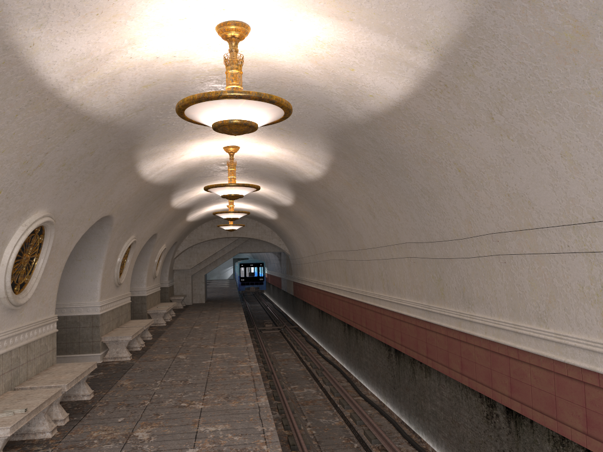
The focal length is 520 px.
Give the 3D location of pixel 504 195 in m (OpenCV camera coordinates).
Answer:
(1.94, -0.29, 4.98)

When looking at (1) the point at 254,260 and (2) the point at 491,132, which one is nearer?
(2) the point at 491,132

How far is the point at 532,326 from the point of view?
16.8 feet

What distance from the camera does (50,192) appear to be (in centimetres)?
626

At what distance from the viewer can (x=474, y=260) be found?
6140 mm

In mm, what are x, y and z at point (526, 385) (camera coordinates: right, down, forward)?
(2275, 1609, 5274)

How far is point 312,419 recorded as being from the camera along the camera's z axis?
33.3 ft

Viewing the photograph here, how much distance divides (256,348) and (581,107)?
15.6 meters

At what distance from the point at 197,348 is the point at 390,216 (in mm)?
6009

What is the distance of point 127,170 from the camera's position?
816 cm

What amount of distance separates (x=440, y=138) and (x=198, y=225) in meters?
18.5

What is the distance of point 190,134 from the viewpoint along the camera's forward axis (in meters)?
7.99

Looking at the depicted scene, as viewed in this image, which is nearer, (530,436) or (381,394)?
(530,436)

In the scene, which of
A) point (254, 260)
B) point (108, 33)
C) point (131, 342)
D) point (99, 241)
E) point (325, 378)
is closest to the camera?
point (108, 33)

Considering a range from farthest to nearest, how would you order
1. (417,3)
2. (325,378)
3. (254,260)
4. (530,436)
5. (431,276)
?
(254,260) > (325,378) > (431,276) > (530,436) > (417,3)

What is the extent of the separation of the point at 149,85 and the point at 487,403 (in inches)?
211

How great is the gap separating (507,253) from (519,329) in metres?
0.78

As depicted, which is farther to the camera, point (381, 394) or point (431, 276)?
point (381, 394)

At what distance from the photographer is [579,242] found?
4.23 m

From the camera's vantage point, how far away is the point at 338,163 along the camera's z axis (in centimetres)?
841

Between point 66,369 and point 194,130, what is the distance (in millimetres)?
3894

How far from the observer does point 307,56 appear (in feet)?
16.8

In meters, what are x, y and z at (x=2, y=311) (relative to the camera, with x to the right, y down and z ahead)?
(-3.47, 0.99, 6.07)
